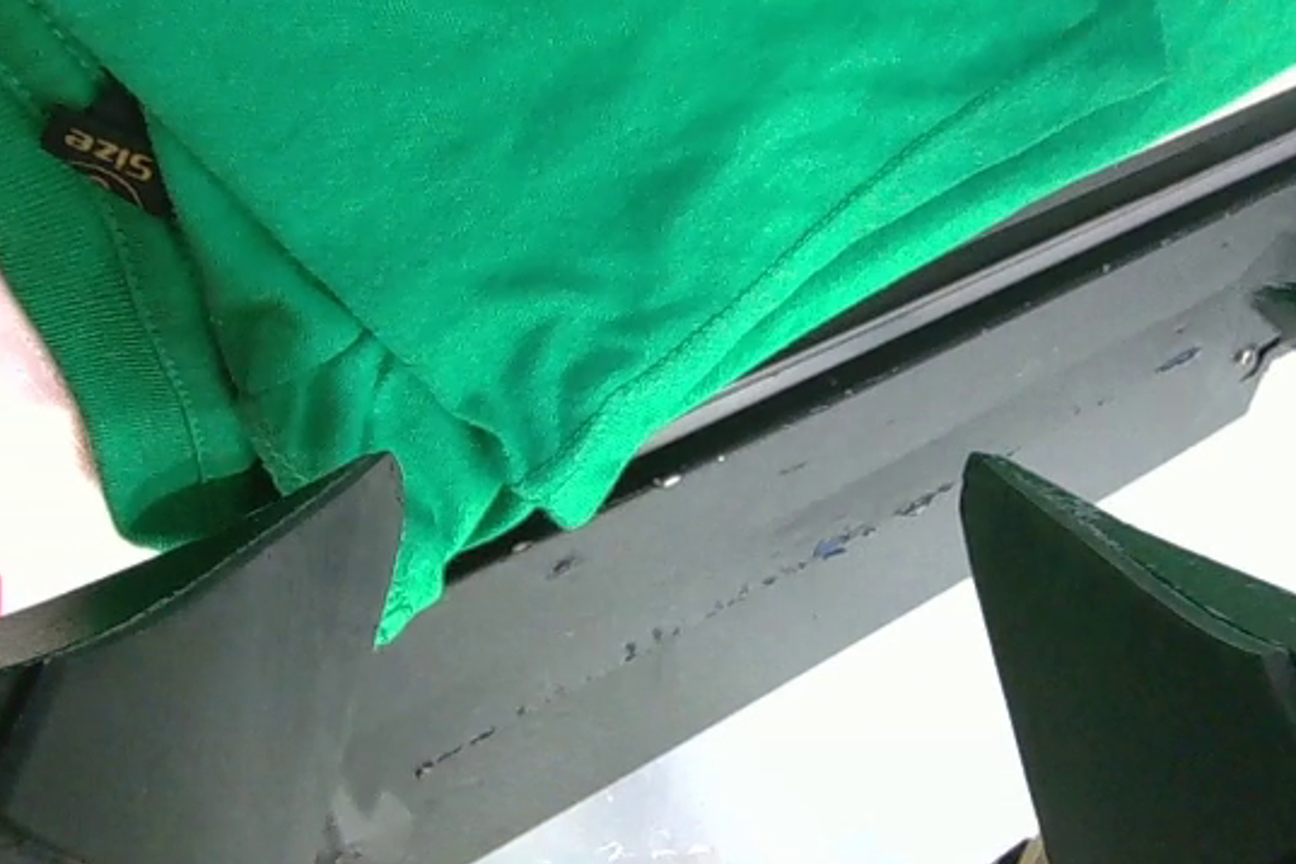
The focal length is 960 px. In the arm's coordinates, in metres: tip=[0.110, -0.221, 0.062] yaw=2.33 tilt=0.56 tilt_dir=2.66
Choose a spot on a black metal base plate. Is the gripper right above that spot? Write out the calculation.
Black metal base plate: pixel (877, 491)
Where the gripper would land: (536, 305)
Gap right in the picture ≈ 0.100 m
Gap up in the picture ≈ -0.107 m
Picture right, in the arm's axes = (cos(yaw), sin(yaw)) = (cos(2.33), sin(2.33)) = (-0.688, 0.725)
Picture up, in the arm's axes = (-sin(yaw), cos(yaw)) = (-0.725, -0.688)
Move = gap right * picture right + gap up * picture up = 0.100 * (-0.688, 0.725) + (-0.107) * (-0.725, -0.688) = (0.009, 0.146) m
Target = tip + move = (0.110, -0.221) + (0.009, 0.146) = (0.119, -0.075) m
Distance to move = sqrt(0.009^2 + 0.146^2) = 0.146 m
Lined up (within 0.02 m)? 0.146 >= 0.02, so no
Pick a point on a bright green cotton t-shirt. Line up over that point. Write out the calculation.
Bright green cotton t-shirt: pixel (638, 59)
Where the gripper would land: (536, 305)
Gap right in the picture ≈ 0.024 m
Gap up in the picture ≈ 0.044 m
Picture right, in the arm's axes = (cos(yaw), sin(yaw)) = (cos(2.33), sin(2.33)) = (-0.688, 0.725)
Picture up, in the arm's axes = (-sin(yaw), cos(yaw)) = (-0.725, -0.688)
Move = gap right * picture right + gap up * picture up = 0.024 * (-0.688, 0.725) + 0.044 * (-0.725, -0.688) = (-0.048, -0.013) m
Target = tip + move = (0.110, -0.221) + (-0.048, -0.013) = (0.062, -0.234) m
Distance to move = sqrt((-0.048)^2 + (-0.013)^2) = 0.050 m
Lined up already (within 0.02 m)? 0.050 >= 0.02, so no
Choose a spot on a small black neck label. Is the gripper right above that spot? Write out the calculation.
Small black neck label: pixel (107, 153)
Where the gripper would land: (536, 305)
Gap right in the picture ≈ -0.058 m
Gap up in the picture ≈ 0.047 m
Picture right, in the arm's axes = (cos(yaw), sin(yaw)) = (cos(2.33), sin(2.33)) = (-0.688, 0.725)
Picture up, in the arm's axes = (-sin(yaw), cos(yaw)) = (-0.725, -0.688)
Move = gap right * picture right + gap up * picture up = -0.058 * (-0.688, 0.725) + 0.047 * (-0.725, -0.688) = (0.006, -0.074) m
Target = tip + move = (0.110, -0.221) + (0.006, -0.074) = (0.116, -0.295) m
Distance to move = sqrt(0.006^2 + (-0.074)^2) = 0.074 m
Lined up (within 0.02 m)? 0.074 >= 0.02, so no
